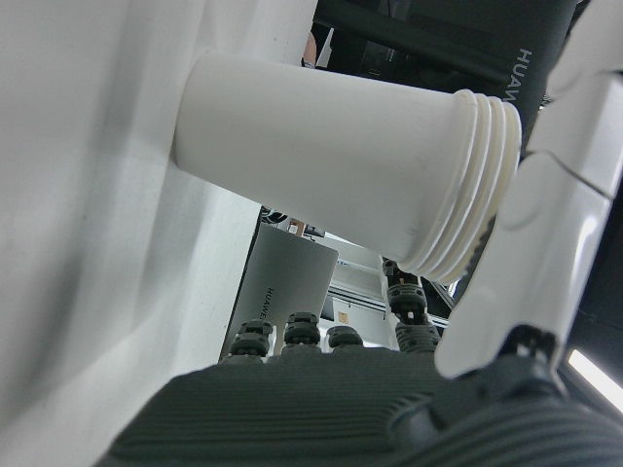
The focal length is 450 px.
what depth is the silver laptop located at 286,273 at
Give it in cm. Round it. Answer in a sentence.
Its depth is about 88 cm.
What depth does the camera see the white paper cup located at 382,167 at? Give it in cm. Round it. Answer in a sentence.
I'd estimate 16 cm.
